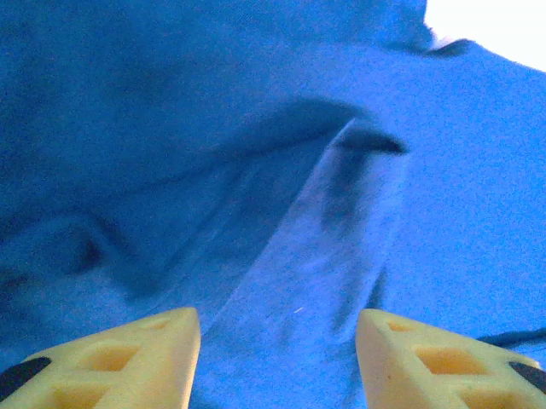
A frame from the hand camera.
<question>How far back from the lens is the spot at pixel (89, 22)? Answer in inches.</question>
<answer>4.7 inches</answer>
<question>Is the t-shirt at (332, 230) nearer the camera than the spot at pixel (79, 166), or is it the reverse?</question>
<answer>The spot at pixel (79, 166)</answer>
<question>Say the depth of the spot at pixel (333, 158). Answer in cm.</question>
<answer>16.1 centimetres</answer>
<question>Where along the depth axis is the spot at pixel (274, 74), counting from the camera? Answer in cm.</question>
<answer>14.8 centimetres</answer>
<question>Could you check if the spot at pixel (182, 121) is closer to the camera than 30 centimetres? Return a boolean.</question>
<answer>True</answer>
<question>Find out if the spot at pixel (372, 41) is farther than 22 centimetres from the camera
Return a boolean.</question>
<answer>False</answer>
